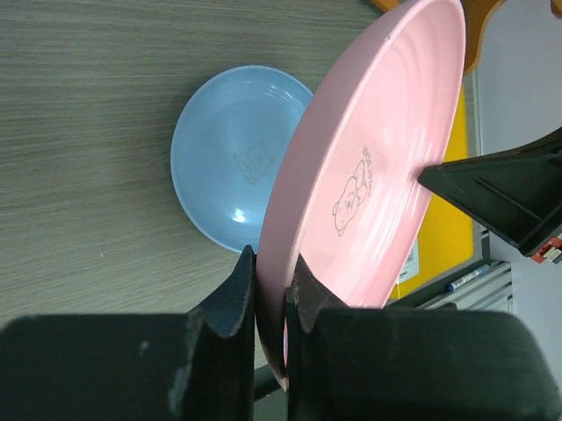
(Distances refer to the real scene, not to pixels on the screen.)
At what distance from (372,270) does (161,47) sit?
27.9 centimetres

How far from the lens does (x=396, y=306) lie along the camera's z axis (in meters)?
0.529

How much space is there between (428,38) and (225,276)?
29.0 cm

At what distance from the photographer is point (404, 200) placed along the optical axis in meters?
0.251

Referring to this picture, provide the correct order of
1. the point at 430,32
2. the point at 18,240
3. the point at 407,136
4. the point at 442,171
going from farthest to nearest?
the point at 18,240 > the point at 442,171 > the point at 407,136 > the point at 430,32

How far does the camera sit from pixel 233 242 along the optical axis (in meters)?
0.353

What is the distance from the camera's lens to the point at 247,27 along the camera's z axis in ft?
1.216

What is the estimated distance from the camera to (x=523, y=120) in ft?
2.091

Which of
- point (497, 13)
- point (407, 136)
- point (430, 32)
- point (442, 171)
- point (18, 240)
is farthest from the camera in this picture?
point (497, 13)

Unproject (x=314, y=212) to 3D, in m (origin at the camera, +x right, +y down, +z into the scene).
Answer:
(0.015, 0.000, 0.161)

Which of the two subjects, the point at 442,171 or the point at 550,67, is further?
the point at 550,67

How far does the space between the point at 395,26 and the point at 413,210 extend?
178 millimetres

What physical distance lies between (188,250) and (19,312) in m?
0.146

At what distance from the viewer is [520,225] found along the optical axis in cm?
23.2

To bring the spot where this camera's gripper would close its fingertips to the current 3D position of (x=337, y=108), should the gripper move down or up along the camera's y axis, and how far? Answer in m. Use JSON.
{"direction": "up", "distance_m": 0.047}

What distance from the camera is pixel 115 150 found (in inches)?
12.18

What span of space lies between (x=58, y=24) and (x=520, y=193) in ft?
1.235

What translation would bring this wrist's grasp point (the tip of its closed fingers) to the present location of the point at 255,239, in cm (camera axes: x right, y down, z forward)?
(-2.5, 1.1, 22.6)

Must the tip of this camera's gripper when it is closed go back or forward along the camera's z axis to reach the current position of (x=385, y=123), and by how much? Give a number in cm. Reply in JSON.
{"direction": "forward", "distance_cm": 4.1}

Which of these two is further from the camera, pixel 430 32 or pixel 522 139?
pixel 522 139

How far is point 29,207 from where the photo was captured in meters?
0.278

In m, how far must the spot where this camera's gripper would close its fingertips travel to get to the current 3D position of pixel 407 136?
0.128

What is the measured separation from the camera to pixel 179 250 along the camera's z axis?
1.133ft

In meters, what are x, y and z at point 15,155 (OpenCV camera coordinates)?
(-0.212, -0.045, 0.271)

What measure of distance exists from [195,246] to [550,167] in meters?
0.300

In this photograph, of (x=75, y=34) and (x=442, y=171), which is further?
(x=75, y=34)

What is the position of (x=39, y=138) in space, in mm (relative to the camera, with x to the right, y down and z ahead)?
(-198, -61, 279)
